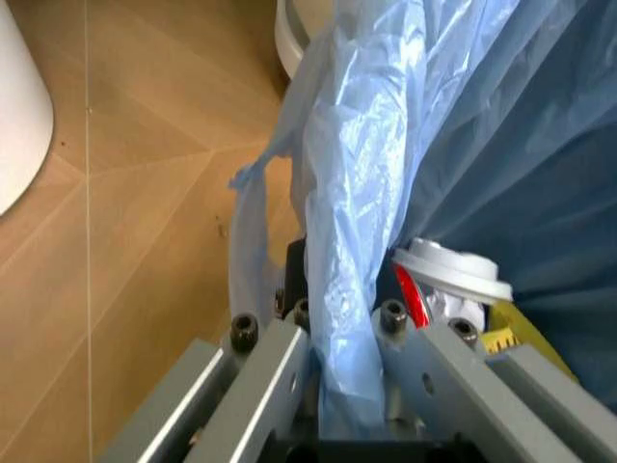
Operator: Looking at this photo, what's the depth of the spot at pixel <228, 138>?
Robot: 576mm.
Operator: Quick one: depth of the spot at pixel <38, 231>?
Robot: 452mm.
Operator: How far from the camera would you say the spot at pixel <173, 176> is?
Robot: 526mm.
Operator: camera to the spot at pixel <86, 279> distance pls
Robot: 439mm.
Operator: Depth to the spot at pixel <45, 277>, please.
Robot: 431mm.
